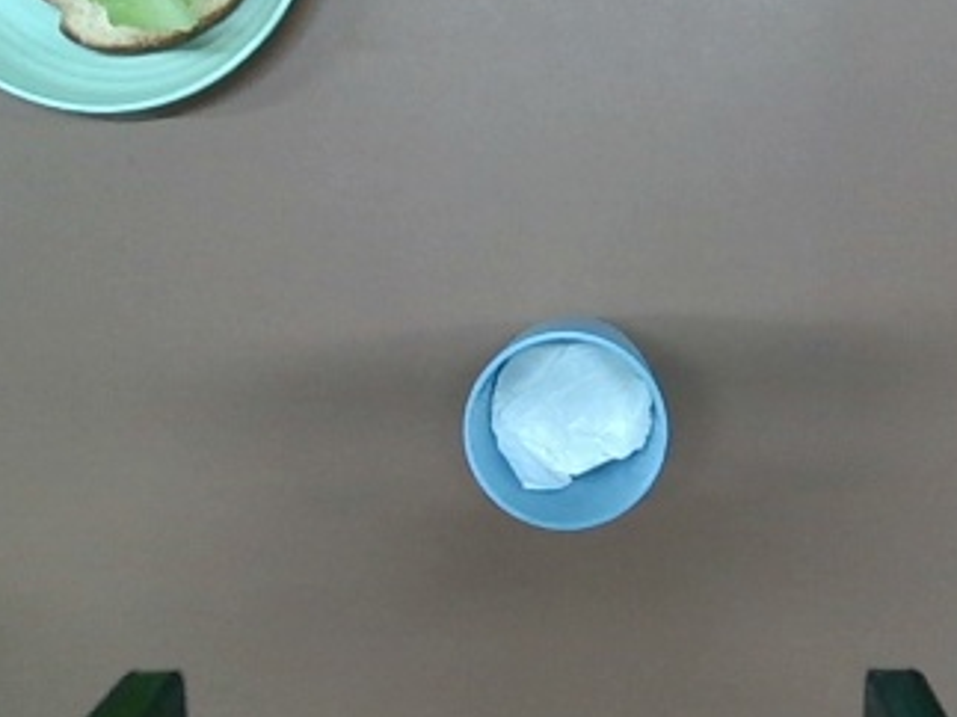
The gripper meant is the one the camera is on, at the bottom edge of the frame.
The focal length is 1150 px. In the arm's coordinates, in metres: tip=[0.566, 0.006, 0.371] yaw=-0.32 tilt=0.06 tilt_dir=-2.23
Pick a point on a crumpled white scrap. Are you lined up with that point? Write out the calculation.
Crumpled white scrap: at (564, 416)
Spot straight below the gripper: (597, 276)
Error right in the image ≈ -0.014 m
Error up in the image ≈ -0.051 m
Image right, in the arm's axes = (cos(yaw), sin(yaw)) = (cos(-0.32), sin(-0.32)) = (0.949, -0.315)
Image up, in the arm's axes = (-sin(yaw), cos(yaw)) = (0.315, 0.949)
Move = error right * image right + error up * image up = -0.014 * (0.949, -0.315) + (-0.051) * (0.315, 0.949) = (-0.029, -0.044) m
Target = tip + move = (0.566, 0.006) + (-0.029, -0.044) = (0.537, -0.038) m
Distance to move = sqrt((-0.029)^2 + (-0.044)^2) = 0.053 m
Lined up (within 0.02 m)? 0.053 >= 0.02, so no
